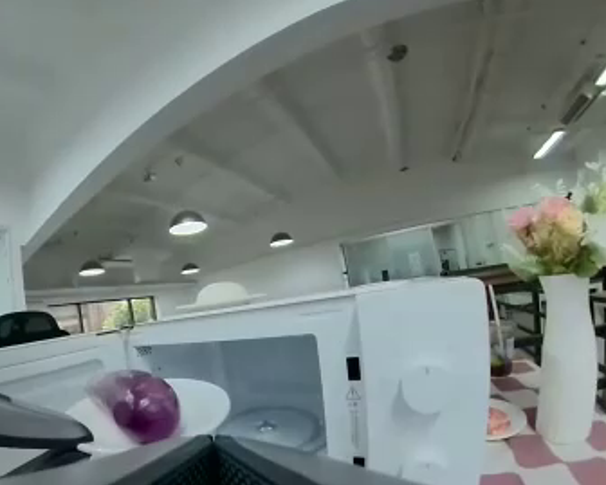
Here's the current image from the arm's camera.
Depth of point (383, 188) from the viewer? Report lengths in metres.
~4.970 metres.
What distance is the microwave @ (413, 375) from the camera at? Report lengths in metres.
~0.184 metres.
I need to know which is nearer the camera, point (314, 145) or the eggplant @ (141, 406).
The eggplant @ (141, 406).
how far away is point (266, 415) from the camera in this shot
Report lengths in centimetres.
~41.7 centimetres.
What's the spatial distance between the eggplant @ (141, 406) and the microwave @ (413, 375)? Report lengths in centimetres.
~18.9 centimetres.
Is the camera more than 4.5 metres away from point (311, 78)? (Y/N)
N.
